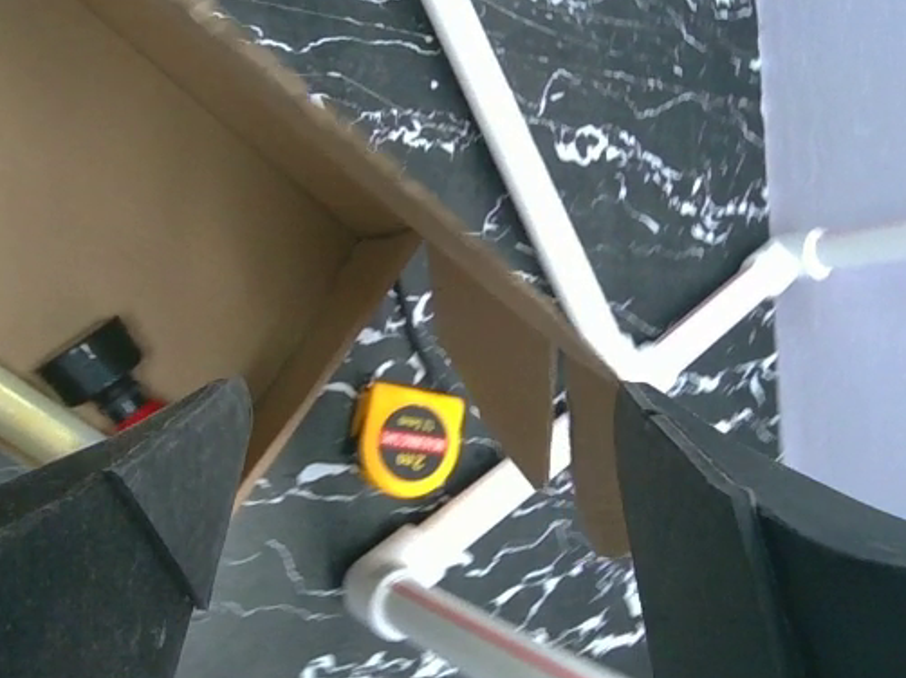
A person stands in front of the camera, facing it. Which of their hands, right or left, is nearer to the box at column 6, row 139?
Right.
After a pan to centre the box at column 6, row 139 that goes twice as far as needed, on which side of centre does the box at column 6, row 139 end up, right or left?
Right.
